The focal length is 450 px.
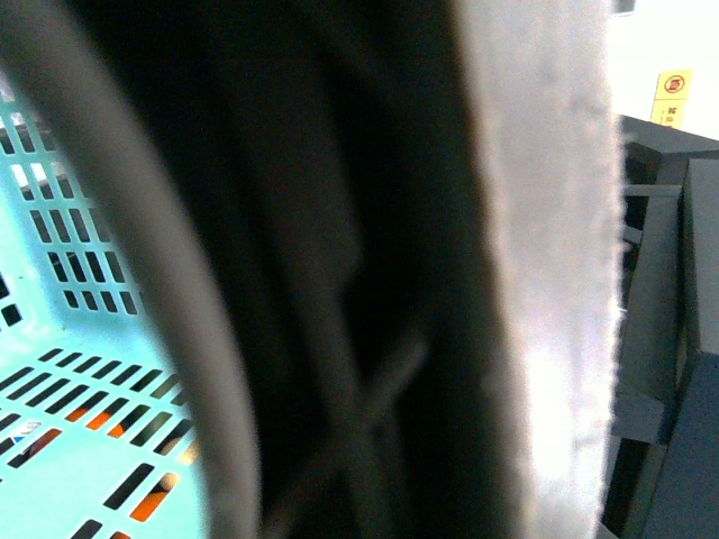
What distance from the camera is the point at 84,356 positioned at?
27.9 centimetres

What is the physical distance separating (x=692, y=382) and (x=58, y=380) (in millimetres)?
344

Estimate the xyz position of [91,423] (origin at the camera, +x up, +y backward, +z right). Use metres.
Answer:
(-0.076, -0.227, -0.136)

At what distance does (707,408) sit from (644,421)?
0.031 meters

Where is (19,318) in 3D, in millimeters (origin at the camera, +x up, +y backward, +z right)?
(-28, -283, -216)

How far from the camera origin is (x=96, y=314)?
289 millimetres

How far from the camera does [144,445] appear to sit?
0.692 feet

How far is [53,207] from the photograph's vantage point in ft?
0.883

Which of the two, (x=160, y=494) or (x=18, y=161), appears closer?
(x=160, y=494)

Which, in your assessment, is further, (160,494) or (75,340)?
(75,340)

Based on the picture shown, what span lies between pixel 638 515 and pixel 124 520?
0.932ft

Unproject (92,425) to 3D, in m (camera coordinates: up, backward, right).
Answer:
(-0.076, -0.226, -0.135)

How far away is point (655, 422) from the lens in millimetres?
242

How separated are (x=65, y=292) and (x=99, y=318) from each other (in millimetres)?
28

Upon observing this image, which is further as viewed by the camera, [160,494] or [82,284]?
[82,284]

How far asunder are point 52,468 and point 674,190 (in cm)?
62.4

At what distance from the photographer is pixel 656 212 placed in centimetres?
46.8

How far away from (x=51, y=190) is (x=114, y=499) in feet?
0.605

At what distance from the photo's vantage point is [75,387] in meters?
0.253

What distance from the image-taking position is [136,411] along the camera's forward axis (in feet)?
0.761

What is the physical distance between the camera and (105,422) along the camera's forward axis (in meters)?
0.227
